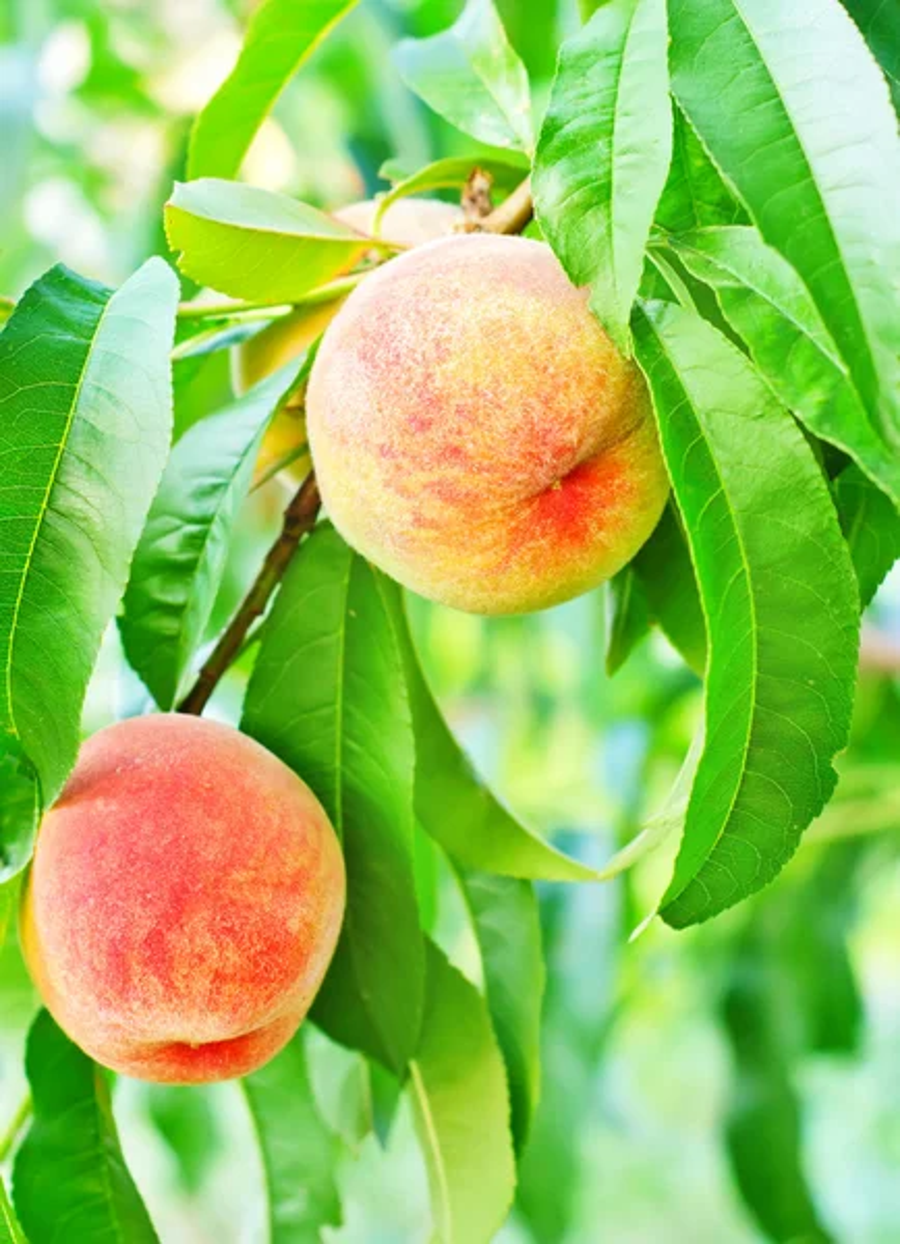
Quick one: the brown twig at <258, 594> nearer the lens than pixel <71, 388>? no
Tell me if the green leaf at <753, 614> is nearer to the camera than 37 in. yes
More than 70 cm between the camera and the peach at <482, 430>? no
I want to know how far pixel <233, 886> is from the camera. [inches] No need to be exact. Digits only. 18
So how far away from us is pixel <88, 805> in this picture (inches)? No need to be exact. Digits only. 19
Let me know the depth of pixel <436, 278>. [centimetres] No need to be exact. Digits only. 46
